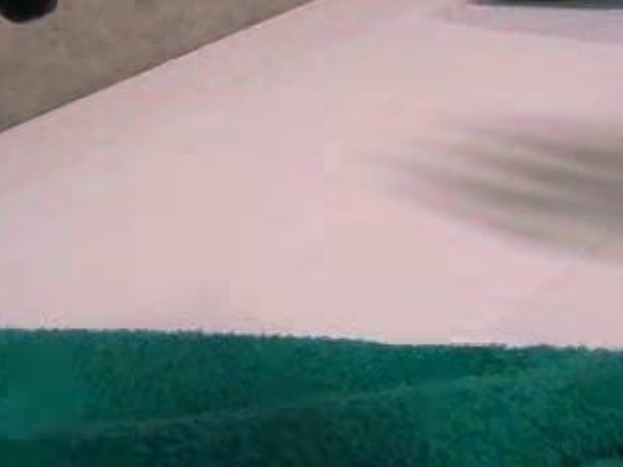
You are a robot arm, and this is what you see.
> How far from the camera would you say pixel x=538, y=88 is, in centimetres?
46.3 cm
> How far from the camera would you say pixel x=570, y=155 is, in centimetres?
38.6 cm
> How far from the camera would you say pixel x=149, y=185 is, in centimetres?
48.3 cm
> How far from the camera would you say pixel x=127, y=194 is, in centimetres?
47.9 cm
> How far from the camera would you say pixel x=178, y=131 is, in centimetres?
55.8 cm
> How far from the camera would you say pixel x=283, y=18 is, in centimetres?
80.1 cm
